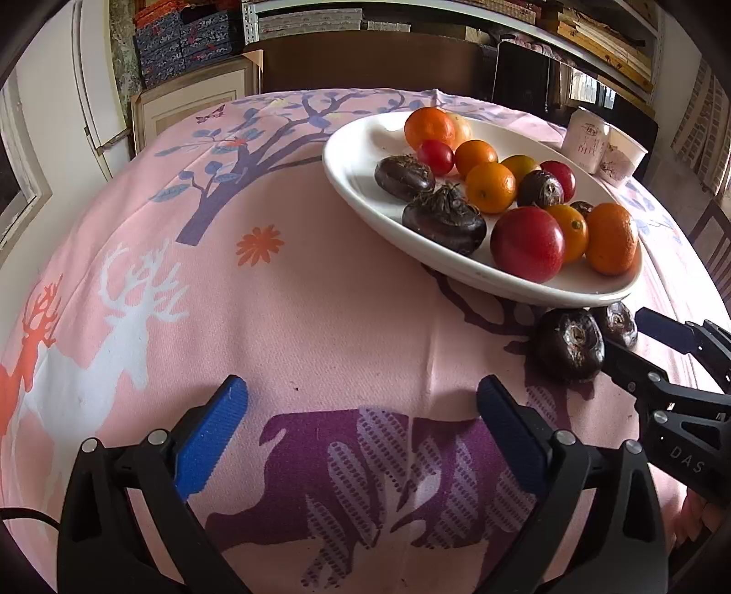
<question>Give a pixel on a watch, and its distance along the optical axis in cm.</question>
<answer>Not found.</answer>
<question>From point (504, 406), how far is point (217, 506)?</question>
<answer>11.9 cm.</answer>
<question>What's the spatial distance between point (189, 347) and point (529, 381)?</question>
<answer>16.9 cm.</answer>
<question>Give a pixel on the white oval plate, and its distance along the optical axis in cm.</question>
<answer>(457, 270), 10.8 cm</answer>
